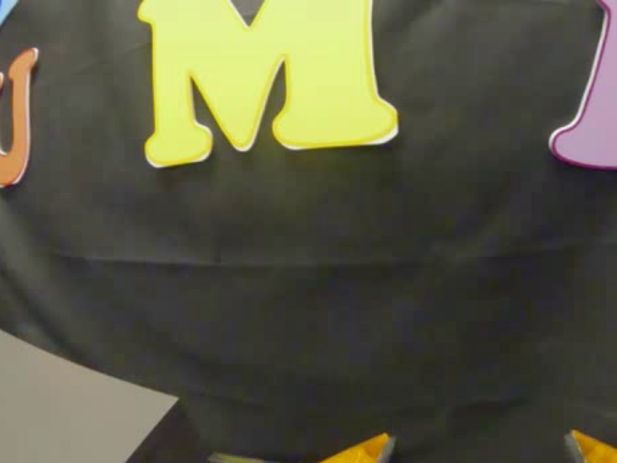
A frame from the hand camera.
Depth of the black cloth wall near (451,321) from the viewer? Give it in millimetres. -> It's roughly 551mm from the lens.
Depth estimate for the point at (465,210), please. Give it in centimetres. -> Looks like 49.9cm.
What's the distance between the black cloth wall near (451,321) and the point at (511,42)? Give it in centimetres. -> I get 42.2cm.
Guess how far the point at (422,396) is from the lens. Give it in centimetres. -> Maybe 59.9cm.
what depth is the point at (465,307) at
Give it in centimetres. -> Maybe 53.9cm.
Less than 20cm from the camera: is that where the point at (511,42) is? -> nope
